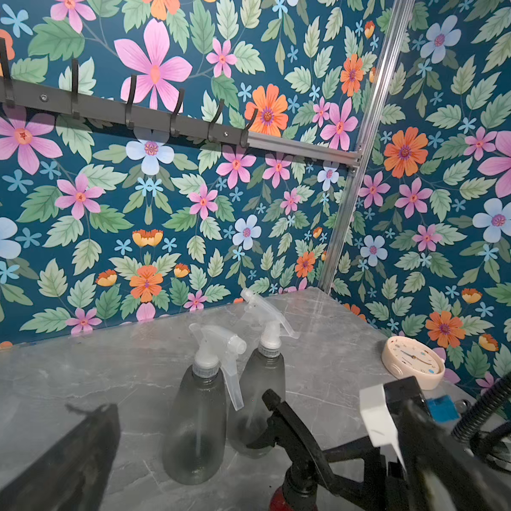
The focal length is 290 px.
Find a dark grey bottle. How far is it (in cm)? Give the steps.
Position in the image: (197, 423)
Edges: (168, 422), (226, 428)
Size in the image = √((226 − 168)² + (428 − 422)²) = 58 px
True size ≈ 7.1 cm
Distance from the camera = focal length × true size / size in the image = 290 × 7.1 / 58 = 35.5 cm
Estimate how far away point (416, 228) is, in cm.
74.4
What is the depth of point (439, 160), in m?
0.69
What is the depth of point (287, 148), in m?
0.69
